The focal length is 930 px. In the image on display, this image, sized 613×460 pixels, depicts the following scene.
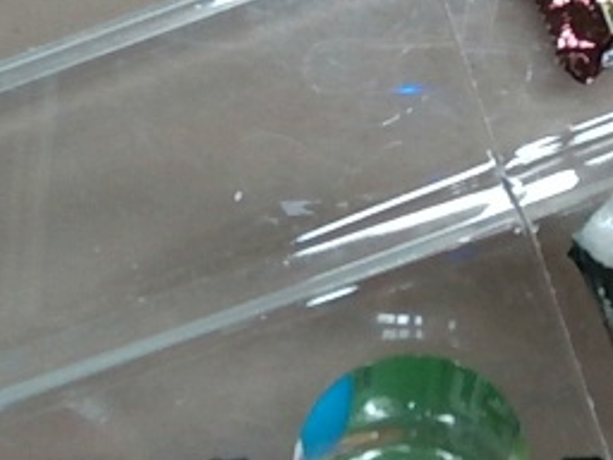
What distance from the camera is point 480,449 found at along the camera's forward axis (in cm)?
15.3

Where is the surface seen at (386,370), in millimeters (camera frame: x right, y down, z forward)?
(17, 28, 187)

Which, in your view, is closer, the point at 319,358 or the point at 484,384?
the point at 484,384

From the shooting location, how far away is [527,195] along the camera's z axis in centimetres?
27.9

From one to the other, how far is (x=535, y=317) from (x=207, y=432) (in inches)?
4.33

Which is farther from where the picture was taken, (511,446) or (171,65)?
(171,65)

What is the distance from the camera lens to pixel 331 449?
0.518 feet

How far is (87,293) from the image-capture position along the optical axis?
30.7cm

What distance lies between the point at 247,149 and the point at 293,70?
1.11 inches

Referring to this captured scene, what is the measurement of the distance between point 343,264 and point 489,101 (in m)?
0.068

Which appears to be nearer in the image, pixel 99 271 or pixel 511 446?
pixel 511 446

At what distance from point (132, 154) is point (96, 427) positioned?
0.088m

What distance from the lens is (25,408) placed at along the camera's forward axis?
1.031 feet

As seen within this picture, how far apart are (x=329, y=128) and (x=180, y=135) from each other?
4.6 cm

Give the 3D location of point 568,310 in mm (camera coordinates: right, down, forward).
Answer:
(82, 25, 282)

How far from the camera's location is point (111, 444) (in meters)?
0.311

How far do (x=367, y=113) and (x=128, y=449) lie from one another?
0.131 meters

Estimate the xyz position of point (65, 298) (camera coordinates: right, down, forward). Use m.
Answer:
(-0.073, 0.021, 0.308)

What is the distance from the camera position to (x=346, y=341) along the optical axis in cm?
29.5

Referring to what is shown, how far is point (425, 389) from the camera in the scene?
175mm

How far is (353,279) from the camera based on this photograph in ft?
0.958
